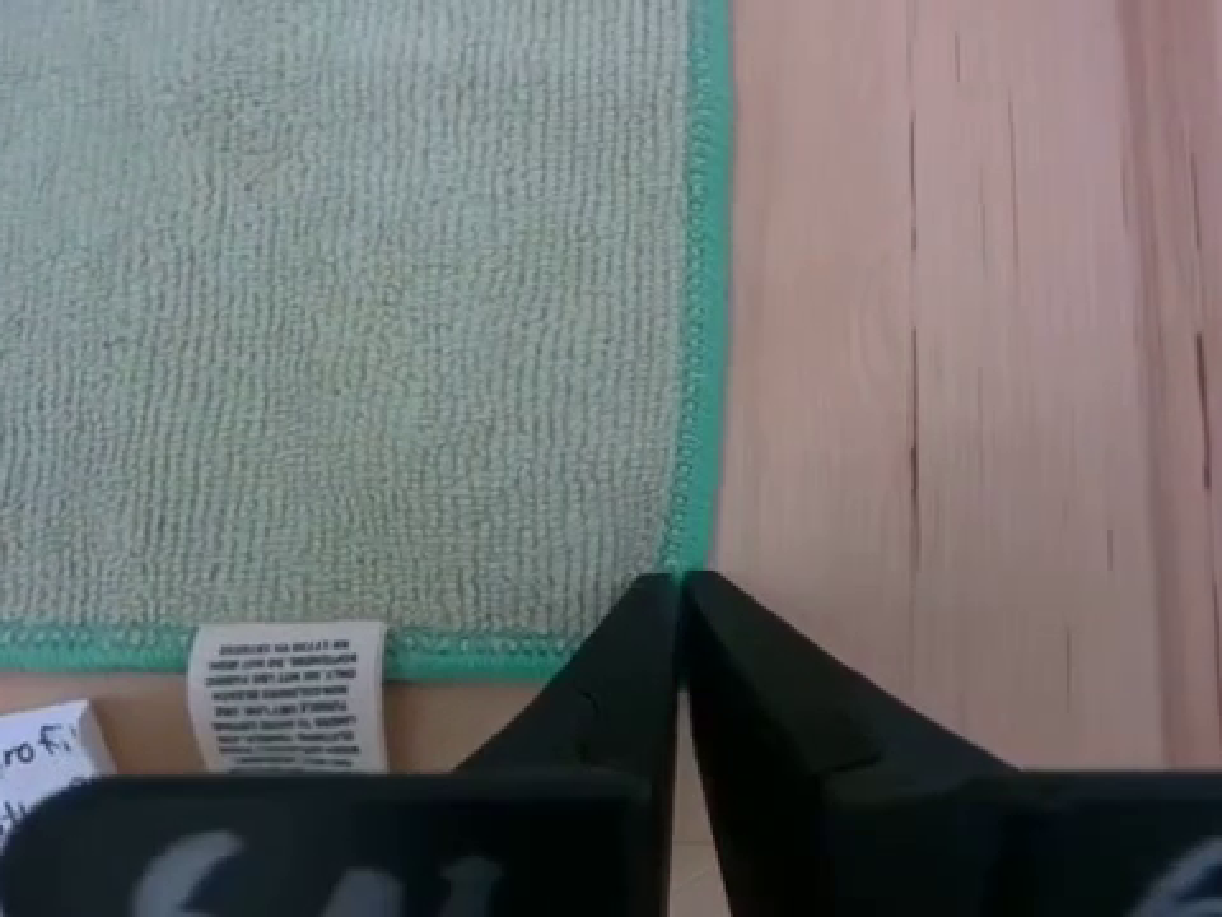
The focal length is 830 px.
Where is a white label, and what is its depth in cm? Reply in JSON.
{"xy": [288, 686], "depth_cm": 11.0}
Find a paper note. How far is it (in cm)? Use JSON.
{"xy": [1, 783], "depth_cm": 11.1}
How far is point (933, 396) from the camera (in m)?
0.115
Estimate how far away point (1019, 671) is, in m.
0.112
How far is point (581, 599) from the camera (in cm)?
11.4
